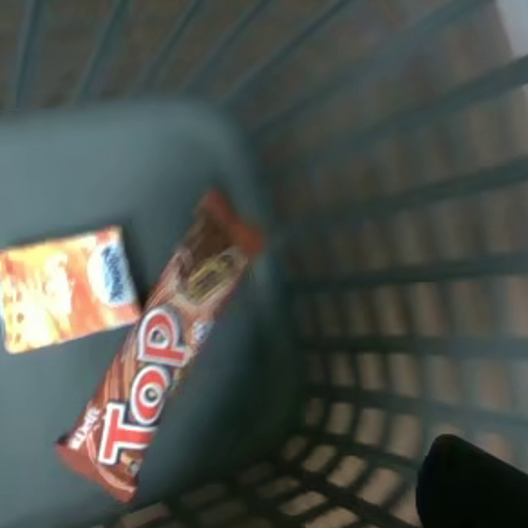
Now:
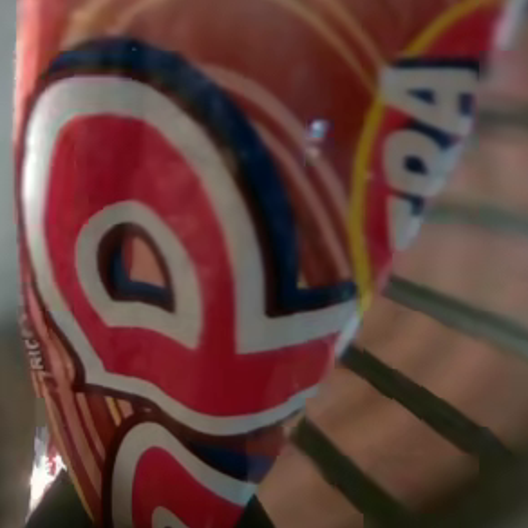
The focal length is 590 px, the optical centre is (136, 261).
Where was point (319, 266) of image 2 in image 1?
moved
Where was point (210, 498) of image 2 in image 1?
on the gripper
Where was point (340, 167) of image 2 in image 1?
moved
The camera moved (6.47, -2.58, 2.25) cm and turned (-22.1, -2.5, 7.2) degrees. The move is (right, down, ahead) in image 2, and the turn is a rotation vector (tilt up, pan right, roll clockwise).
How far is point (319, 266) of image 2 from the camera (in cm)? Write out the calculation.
Same point in image 1: it moved, so can't triangulate
Depth by eye ≈ 5.0 cm
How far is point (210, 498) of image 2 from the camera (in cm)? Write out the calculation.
Same point in image 1: it moves with the camera, so can't triangulate
Depth by eye ≈ 5.6 cm
